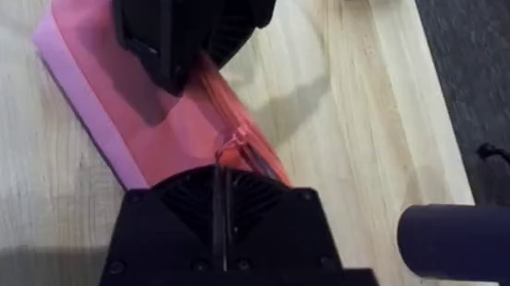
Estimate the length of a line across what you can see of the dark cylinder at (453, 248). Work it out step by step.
Real span ≈ 6.7 cm
Edges: (453, 206), (453, 279)
Apparent span = 279 - 206 = 73 px
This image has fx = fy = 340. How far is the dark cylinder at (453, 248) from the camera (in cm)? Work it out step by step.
Distance = focal length * real span / apparent span = 340 * 6.7 / 73 = 31.2 cm
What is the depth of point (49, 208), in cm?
23.2
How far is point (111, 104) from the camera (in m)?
0.222
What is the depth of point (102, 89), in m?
0.221
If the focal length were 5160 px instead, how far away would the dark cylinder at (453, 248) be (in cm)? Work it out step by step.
Distance = focal length * real span / apparent span = 5160 * 6.7 / 73 = 473.6 cm
